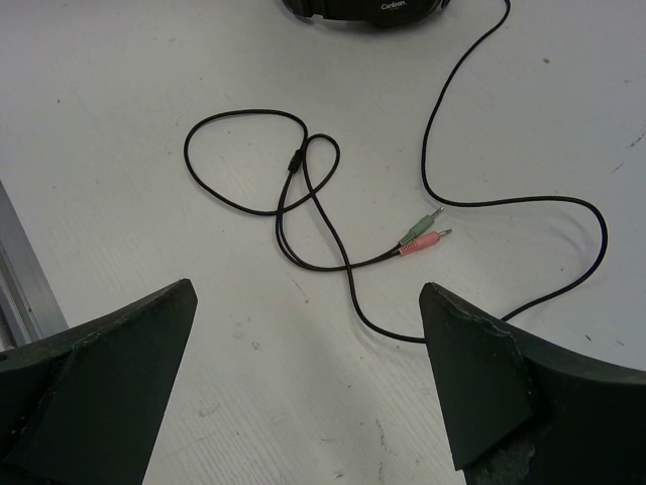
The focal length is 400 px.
1. Distance from the surface at (294, 216) to the surface at (265, 253)? Answer in m.
0.038
2. Guess how far the surface at (294, 216) is from the lens. Answer in m.
0.322
3. please estimate depth for the surface at (430, 258)
Answer in m.
0.304
4. What distance separates the surface at (420, 148) from the camera? Answer in m.
0.345
5. How far is the surface at (420, 148) located from the surface at (260, 158)? Answer in m.
0.140
6. how far the surface at (620, 196) from the surface at (172, 147)
Answer in m.
0.384
7. Tell me how far into the scene the surface at (620, 196) sits, measured from the camera. Answer in m.
0.320
8. camera to the surface at (260, 158) distance pls
Answer in m.
0.346
